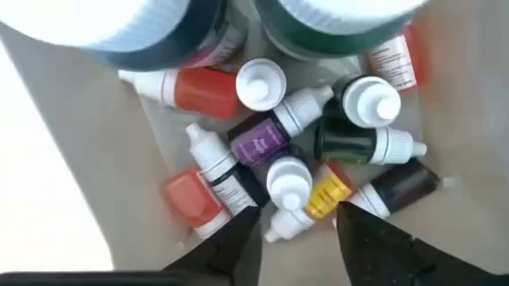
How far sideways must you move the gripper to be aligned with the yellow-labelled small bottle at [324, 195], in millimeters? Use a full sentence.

The lateral shift required before the jaws line up with the yellow-labelled small bottle at [324, 195] is 12 mm right.

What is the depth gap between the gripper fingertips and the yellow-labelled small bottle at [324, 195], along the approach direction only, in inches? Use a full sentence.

Counting only the direction the gripper points, the yellow-labelled small bottle at [324, 195] is ahead of the jaw tips by 0.7 in.

